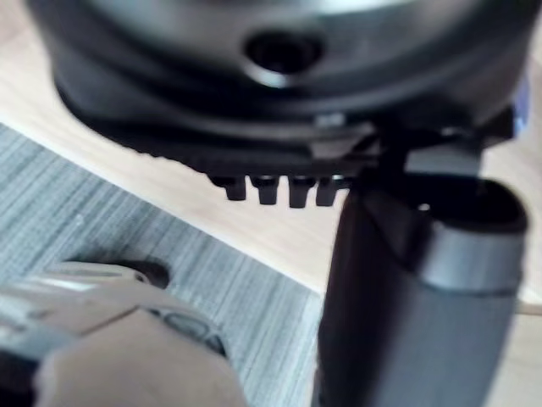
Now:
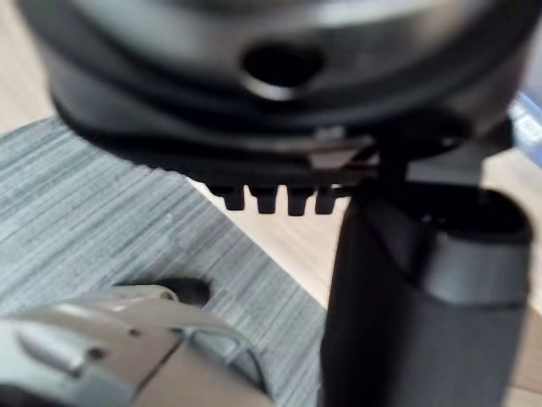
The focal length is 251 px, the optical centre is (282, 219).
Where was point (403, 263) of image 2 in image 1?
on the gripper
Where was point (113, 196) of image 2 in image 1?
[4, 208]
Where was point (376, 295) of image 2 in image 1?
on the gripper
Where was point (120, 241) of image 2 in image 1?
[27, 257]
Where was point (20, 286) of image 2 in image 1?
out of view
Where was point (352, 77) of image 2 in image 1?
moved
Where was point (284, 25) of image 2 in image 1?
moved
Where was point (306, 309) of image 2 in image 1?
[257, 275]
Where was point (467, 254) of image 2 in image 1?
moved
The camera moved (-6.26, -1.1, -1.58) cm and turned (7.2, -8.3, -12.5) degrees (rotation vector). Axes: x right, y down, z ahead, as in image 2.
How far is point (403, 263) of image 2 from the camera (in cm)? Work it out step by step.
In image 1: it moves with the camera, so can't triangulate
Estimated depth ≈ 4.1 cm
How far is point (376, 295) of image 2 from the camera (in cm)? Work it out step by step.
In image 1: it moves with the camera, so can't triangulate
Estimated depth ≈ 4.6 cm
